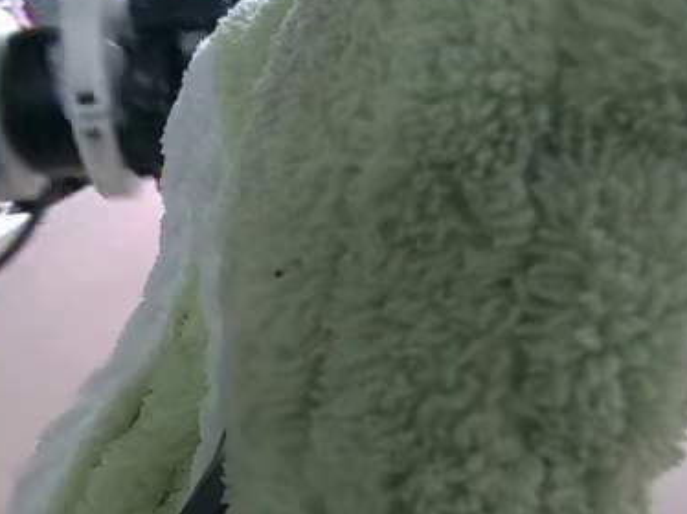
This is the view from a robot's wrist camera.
Looking at this photo, what's the depth of point (507,39) (centimetres)? -> 5.4cm
What's the depth of point (285,118) in this frame (centimetres)? -> 6.1cm
How far back from the lens is point (241,305) (centimetres)? -> 6.0cm
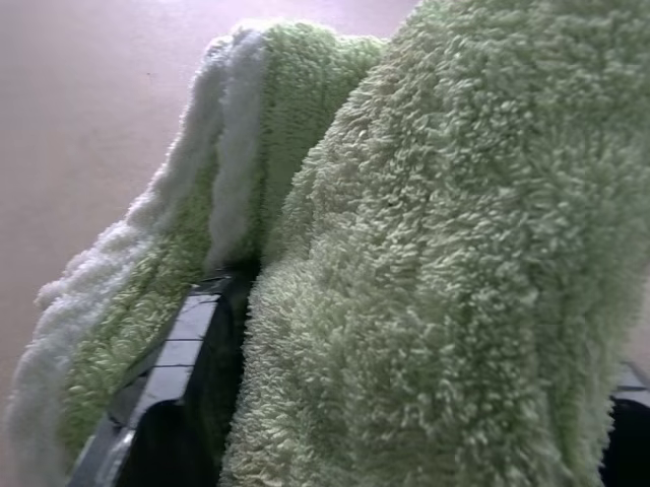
Looking at this photo, what's the depth of point (45,472) (centimetres)? -> 7.5cm
What's the depth of point (330,229) in this frame (centimetres)? -> 6.6cm
How far back from the lens is point (274,339) (centimetres)? -> 6.8cm
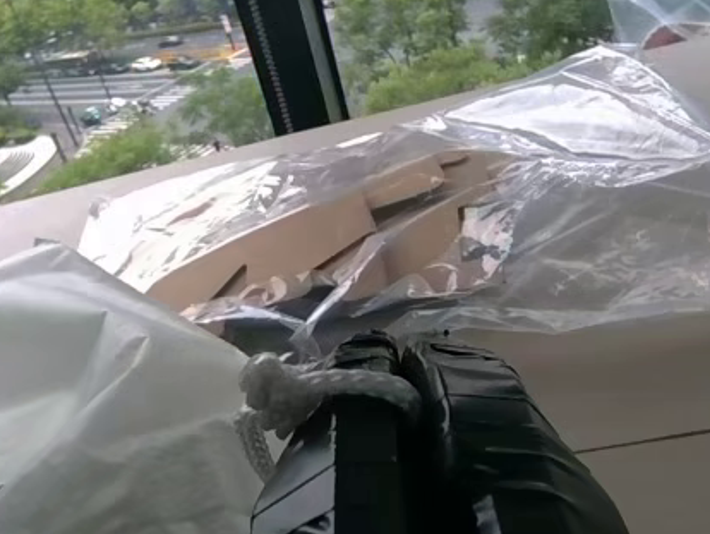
Looking at this photo, what's the depth of point (475,265) (centimetres)? -> 25.9cm
What's the depth of point (306,454) in this frame (centimetres)? -> 6.9cm
How far back from the lens is point (138,342) (centimetres)? -> 13.0cm
